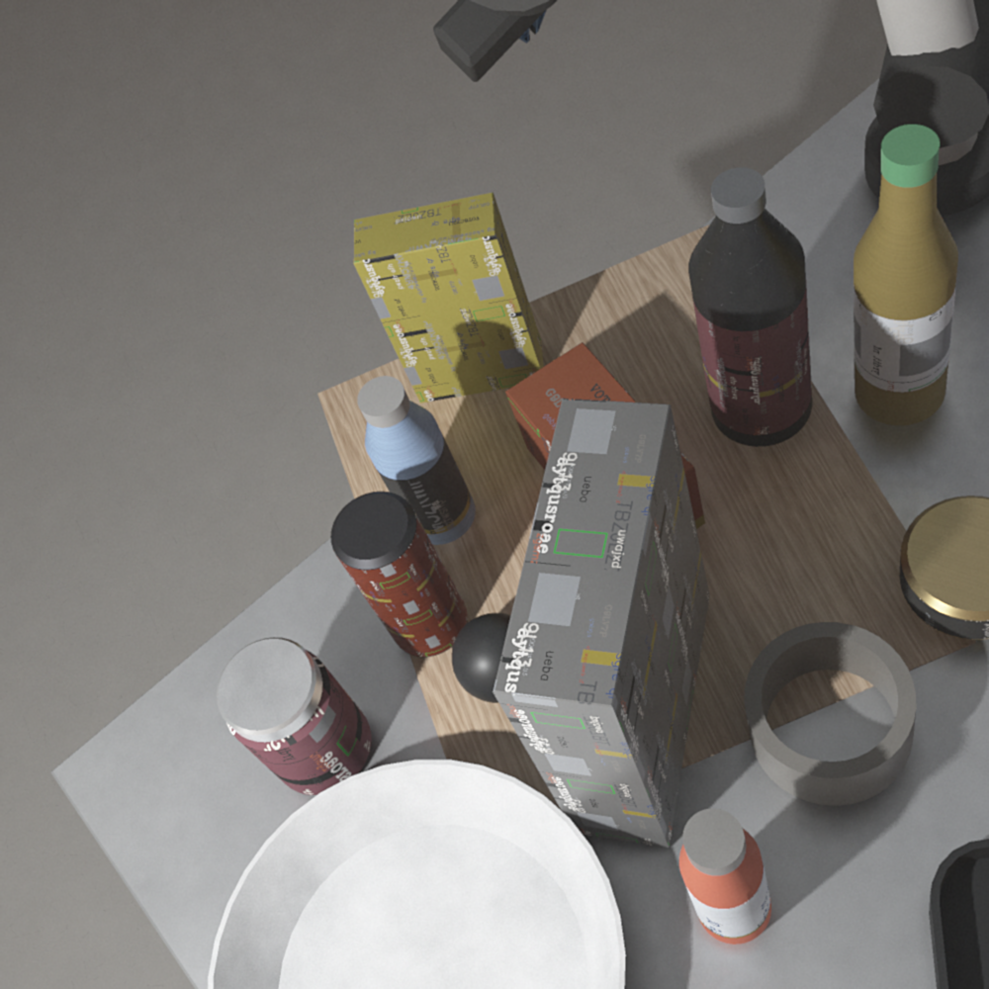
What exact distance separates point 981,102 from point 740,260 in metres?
0.245

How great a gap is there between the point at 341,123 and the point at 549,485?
73.23 inches

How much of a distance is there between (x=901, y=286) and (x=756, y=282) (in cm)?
8.5

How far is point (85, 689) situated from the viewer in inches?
75.72

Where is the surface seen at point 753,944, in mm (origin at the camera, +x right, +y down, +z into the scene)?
(145, 253, 767)

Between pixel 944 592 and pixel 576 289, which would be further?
pixel 576 289

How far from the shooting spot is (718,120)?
220.7cm

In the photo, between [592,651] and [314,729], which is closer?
[592,651]

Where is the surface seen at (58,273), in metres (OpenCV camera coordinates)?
(-0.757, -0.384, 2.372)

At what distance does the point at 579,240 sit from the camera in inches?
84.35

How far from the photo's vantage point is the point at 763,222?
2.557ft

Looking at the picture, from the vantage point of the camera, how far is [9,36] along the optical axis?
9.061ft

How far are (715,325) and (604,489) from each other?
19.6 cm

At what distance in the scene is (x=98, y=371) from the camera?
7.322ft

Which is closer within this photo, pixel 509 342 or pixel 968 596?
pixel 968 596

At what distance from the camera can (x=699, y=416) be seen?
0.952 meters

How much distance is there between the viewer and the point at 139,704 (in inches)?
36.90
